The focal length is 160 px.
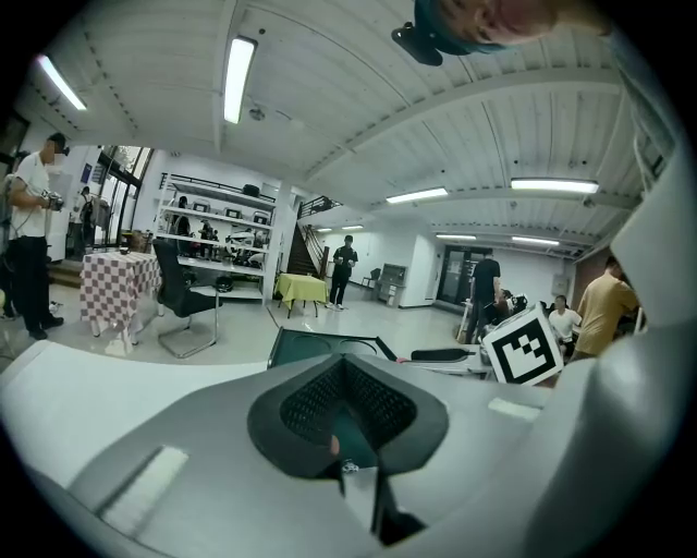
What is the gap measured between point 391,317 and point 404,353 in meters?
1.65

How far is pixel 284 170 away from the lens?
3.12 meters

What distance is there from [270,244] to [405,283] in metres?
3.90

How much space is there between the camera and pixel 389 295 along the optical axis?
5183mm

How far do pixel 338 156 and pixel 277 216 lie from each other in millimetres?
1684

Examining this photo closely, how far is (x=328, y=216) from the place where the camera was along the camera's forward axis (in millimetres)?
5660

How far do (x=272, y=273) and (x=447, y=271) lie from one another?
5.85 m

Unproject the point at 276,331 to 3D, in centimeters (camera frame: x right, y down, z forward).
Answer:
(-91.5, 72.9, 206.1)

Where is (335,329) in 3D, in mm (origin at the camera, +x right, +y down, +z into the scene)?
(-136, 851, 2614)

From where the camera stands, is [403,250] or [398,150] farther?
[403,250]

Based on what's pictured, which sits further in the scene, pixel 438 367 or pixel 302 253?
pixel 302 253

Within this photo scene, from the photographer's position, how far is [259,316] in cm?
239.8

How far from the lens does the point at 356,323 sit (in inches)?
122.66

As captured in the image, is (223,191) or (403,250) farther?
(403,250)

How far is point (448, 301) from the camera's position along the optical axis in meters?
5.55

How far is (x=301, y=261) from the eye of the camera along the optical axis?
6154mm

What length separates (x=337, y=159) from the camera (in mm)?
2395
